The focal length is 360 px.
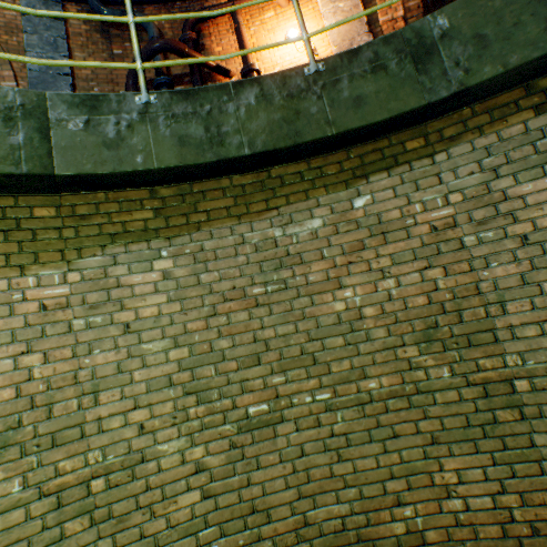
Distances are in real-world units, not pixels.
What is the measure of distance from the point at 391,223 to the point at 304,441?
6.19 feet

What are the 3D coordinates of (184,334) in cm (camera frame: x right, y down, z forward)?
(-73, 48, 284)

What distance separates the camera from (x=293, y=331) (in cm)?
300

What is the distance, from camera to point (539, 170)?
9.08 ft

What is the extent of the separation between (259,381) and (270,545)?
3.72 ft

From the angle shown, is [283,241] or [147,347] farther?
[283,241]

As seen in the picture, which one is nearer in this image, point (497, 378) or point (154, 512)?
point (154, 512)

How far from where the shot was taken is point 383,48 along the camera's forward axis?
9.33ft

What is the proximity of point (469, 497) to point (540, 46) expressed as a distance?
10.5ft

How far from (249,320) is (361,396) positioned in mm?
1063

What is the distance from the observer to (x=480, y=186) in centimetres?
290

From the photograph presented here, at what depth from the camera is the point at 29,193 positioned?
8.39 feet

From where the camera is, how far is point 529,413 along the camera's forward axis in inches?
109

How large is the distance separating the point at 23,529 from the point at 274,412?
177cm

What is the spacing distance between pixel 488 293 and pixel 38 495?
344 cm

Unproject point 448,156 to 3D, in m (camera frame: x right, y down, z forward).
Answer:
(1.42, -0.96, 2.99)

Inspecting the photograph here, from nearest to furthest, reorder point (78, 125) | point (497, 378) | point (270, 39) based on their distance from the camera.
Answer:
point (78, 125) → point (497, 378) → point (270, 39)

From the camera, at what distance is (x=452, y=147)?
9.78 feet

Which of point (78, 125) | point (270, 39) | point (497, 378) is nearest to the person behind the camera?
point (78, 125)

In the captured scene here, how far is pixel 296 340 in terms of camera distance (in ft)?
9.82

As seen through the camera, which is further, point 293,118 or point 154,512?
point 293,118

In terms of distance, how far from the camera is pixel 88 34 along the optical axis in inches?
246

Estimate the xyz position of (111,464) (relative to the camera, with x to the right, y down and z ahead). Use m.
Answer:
(-1.14, 1.33, 2.49)
